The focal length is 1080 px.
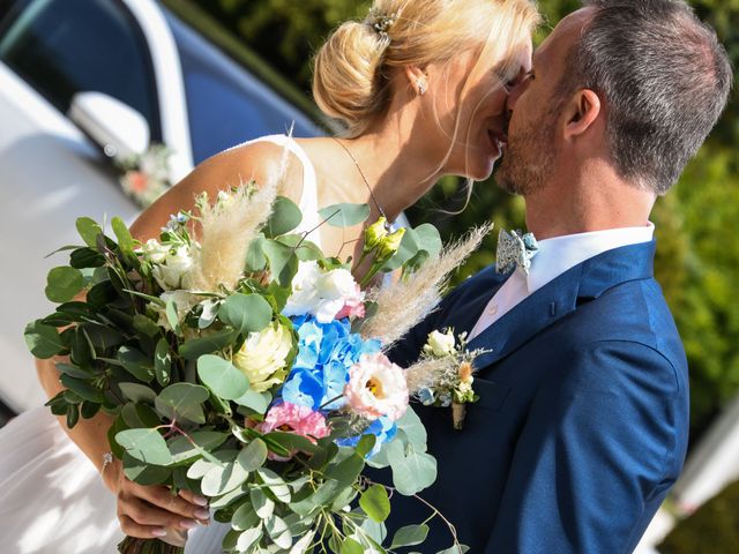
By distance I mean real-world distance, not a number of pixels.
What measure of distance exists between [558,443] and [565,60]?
39.8 inches

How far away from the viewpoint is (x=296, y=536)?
2062 millimetres

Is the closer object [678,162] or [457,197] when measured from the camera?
[678,162]

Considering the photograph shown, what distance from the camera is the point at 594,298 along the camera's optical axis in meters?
2.36

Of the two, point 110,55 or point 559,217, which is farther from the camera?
point 110,55

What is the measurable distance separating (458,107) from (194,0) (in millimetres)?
6594

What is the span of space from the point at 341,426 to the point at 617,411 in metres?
0.55

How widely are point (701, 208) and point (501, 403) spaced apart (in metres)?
6.56

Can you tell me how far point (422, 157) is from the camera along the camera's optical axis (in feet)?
9.66

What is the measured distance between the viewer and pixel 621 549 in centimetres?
217

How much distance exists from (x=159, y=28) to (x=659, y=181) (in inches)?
121

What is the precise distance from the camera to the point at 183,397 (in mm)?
1921

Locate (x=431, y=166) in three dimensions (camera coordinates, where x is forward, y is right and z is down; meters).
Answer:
(2.96, 0.17, -0.30)

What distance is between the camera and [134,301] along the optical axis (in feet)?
6.76

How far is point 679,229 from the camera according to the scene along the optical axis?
739 cm

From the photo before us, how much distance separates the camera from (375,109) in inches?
115

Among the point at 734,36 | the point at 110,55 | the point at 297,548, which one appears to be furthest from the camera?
the point at 734,36

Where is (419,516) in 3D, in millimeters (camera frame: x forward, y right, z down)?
(2355, 110, 525)

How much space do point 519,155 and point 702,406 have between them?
6.32m

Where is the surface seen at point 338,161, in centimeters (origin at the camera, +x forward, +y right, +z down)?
(285, -8, -31)

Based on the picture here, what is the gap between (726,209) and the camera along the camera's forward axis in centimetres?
845

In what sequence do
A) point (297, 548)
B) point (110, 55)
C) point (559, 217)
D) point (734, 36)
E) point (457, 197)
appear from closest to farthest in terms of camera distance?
point (297, 548) < point (559, 217) < point (457, 197) < point (110, 55) < point (734, 36)

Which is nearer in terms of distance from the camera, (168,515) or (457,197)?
(168,515)
